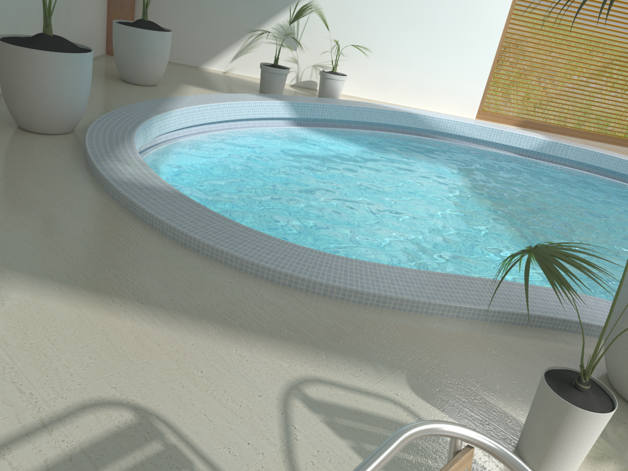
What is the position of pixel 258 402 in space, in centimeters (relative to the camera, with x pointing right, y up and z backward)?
(-20, -61, -198)

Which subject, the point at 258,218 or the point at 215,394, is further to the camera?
the point at 258,218

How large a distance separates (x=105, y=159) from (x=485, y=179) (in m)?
4.47

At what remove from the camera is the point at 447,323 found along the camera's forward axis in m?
2.75

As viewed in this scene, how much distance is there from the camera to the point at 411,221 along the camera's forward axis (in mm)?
4733

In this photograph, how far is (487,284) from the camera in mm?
3066

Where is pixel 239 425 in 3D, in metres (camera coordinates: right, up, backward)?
(-0.25, -0.65, -1.86)

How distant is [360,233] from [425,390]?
7.06 feet

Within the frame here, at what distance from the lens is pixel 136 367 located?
2.02m

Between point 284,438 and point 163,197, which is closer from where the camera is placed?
point 284,438

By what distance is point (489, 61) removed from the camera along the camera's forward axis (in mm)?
8390

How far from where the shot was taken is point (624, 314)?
2.33 m

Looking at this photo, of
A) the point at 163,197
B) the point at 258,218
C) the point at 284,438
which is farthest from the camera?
the point at 258,218

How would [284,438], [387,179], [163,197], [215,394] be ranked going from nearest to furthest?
1. [284,438]
2. [215,394]
3. [163,197]
4. [387,179]

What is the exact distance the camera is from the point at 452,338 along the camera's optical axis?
2.63 metres

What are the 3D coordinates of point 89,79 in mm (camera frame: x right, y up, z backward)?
(-1731, 1202, -4188)

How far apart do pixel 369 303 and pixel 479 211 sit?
9.84 ft

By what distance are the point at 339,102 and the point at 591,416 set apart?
6.17 meters

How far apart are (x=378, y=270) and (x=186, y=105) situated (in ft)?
11.3

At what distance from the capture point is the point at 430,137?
26.8 ft

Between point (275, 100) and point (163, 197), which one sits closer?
point (163, 197)

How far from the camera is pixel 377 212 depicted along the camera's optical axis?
4775 millimetres

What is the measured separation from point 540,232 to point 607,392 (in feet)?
11.3
